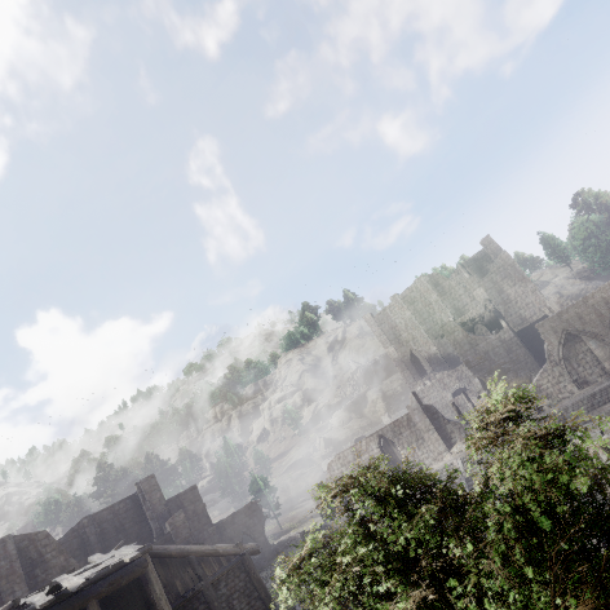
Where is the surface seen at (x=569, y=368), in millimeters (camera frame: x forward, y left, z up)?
(34120, -21005, -5194)

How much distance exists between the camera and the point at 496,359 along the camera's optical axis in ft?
150

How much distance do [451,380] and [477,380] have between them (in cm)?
1367

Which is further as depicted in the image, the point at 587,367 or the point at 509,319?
the point at 509,319

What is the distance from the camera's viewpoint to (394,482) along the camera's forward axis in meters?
7.83

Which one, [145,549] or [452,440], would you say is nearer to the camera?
[145,549]

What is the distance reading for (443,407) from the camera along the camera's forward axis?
53711 millimetres

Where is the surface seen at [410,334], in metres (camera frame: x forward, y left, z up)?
(59.95, -14.87, -4.29)

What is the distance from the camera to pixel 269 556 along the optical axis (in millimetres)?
44136

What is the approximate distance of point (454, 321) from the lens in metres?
48.1

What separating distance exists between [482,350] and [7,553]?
4518 centimetres

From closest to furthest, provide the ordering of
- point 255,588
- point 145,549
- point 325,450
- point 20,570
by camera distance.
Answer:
point 145,549, point 255,588, point 20,570, point 325,450

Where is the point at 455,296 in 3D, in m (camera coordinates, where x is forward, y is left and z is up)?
(57.37, -20.26, 1.01)

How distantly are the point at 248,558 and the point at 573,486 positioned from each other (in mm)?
20295

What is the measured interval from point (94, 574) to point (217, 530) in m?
32.1

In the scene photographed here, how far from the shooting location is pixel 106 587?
49.5 feet

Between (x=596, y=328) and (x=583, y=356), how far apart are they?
2.36m

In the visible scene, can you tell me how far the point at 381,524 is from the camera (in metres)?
7.58

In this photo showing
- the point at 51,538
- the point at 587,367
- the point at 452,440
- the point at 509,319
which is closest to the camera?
the point at 51,538

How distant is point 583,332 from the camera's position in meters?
33.4

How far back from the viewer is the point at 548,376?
114 feet

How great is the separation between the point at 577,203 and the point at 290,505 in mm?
66193

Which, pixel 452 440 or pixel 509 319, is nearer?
pixel 452 440
